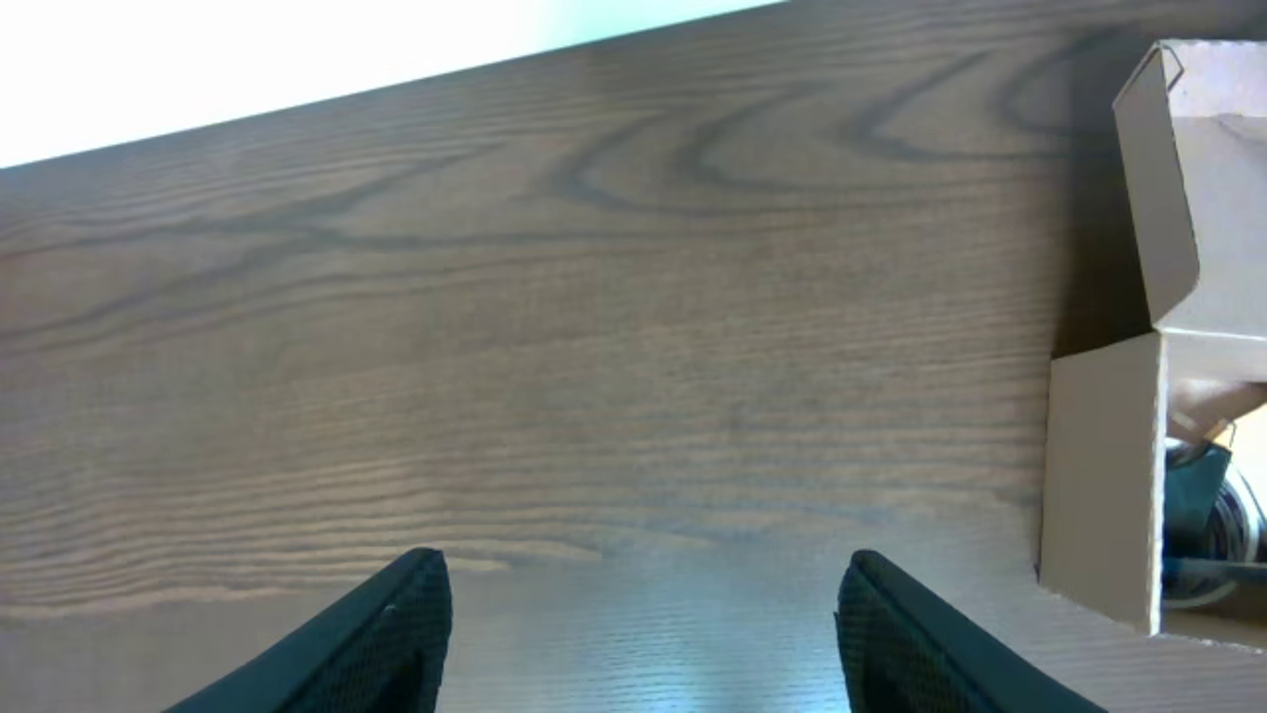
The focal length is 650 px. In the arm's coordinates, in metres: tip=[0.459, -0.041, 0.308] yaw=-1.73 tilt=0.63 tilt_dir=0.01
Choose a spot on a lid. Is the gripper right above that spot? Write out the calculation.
Lid: at (1190, 107)
Where the gripper would land: (698, 493)
Error right in the image ≈ 0.271 m
Error up in the image ≈ 0.210 m
Image right, in the arm's axes = (cos(yaw), sin(yaw)) = (cos(-1.73), sin(-1.73)) = (-0.159, -0.987)
Image up, in the arm's axes = (-sin(yaw), cos(yaw)) = (0.987, -0.159)
Move = error right × image right + error up × image up = 0.271 × (-0.159, -0.987) + 0.210 × (0.987, -0.159) = (0.164, -0.301) m
Goal = tip + move = (0.459, -0.041) + (0.164, -0.301) = (0.623, -0.342) m
Distance to move = √(0.164² + (-0.301)²) = 0.343 m
Lined up (within 0.02 m)? 0.343 ≥ 0.02, so no
